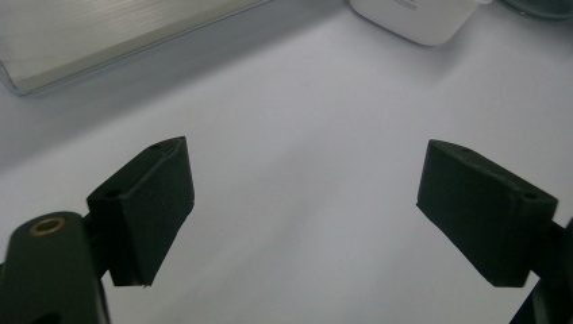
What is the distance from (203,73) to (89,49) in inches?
3.03

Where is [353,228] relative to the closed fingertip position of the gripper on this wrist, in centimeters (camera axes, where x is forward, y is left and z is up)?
(7.7, -3.7, -4.7)

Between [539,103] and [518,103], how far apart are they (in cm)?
2.4

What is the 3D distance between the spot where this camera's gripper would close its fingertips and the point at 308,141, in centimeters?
10.3

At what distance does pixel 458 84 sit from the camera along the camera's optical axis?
0.261 meters

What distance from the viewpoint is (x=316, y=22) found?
0.270 m

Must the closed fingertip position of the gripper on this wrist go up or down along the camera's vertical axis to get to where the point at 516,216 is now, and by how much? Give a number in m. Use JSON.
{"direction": "down", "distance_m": 0.018}

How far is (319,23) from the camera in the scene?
0.885 feet

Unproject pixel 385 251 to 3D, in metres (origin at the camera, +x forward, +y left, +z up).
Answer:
(0.181, -0.061, -0.055)

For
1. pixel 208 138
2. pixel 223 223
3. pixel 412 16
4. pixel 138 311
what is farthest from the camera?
pixel 412 16

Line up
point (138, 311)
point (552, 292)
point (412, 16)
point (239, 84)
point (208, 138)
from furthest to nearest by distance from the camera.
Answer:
point (412, 16), point (239, 84), point (208, 138), point (138, 311), point (552, 292)

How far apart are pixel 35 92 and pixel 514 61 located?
40.7cm

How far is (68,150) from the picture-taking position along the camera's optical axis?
179 millimetres

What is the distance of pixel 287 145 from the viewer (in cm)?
20.5

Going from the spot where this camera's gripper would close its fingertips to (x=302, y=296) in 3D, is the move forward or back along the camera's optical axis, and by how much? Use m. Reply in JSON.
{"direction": "forward", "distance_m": 0.054}

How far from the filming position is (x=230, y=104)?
0.214 m

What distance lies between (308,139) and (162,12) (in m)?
0.152

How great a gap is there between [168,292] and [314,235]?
8.6 centimetres

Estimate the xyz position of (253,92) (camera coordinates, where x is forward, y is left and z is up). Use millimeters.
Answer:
(222, 25, 53)

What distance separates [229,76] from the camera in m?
0.225

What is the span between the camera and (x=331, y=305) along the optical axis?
16.2 cm

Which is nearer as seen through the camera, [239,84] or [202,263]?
[202,263]

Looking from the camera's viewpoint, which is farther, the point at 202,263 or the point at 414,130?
the point at 414,130

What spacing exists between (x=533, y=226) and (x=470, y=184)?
17 mm

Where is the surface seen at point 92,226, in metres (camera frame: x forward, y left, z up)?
(0.070, 0.047, -0.015)

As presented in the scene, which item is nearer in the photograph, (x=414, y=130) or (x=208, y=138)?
(x=208, y=138)

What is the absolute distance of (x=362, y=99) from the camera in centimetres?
23.6
